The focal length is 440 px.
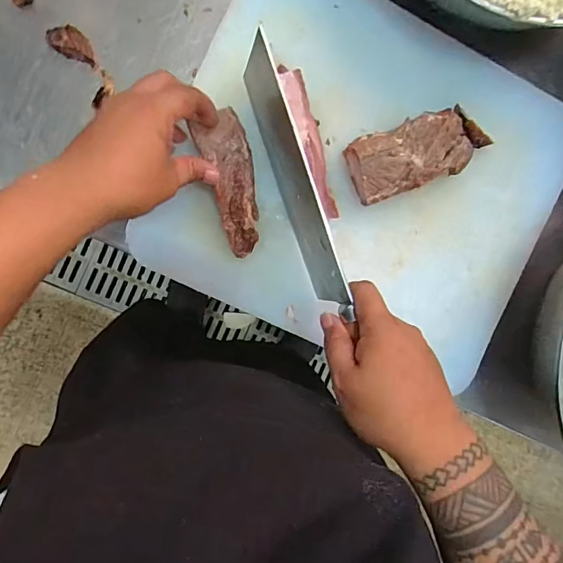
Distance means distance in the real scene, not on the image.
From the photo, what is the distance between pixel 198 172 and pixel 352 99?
0.192m

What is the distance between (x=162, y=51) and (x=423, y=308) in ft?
1.237

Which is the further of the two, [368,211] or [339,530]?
[368,211]

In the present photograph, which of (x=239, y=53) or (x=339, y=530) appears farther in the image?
(x=239, y=53)

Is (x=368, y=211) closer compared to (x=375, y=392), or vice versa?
(x=375, y=392)

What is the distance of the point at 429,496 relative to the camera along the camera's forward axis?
0.302 meters

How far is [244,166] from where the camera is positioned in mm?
419

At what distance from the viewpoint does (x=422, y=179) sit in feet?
1.394

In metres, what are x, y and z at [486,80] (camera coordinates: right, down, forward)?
(0.224, -0.219, 0.483)

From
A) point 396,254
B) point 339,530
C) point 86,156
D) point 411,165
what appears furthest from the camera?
point 396,254

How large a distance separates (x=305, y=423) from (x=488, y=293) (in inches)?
10.96

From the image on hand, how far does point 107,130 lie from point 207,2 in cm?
22.3

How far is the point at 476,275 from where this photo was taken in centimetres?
47.3

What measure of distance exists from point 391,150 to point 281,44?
0.514 ft

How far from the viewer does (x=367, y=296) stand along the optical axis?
354 millimetres

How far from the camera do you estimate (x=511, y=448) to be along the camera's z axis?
147.1cm

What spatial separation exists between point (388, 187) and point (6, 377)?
4.184 ft

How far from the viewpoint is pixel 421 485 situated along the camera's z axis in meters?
0.305

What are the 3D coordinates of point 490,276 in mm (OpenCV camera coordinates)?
(224, -5, 475)

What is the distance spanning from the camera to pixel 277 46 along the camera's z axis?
0.440 metres

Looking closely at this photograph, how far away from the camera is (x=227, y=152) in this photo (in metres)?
0.414

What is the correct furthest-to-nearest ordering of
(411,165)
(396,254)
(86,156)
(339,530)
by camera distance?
(396,254) → (411,165) → (86,156) → (339,530)

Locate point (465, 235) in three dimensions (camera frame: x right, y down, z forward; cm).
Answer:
(19.6, -4.9, 47.1)
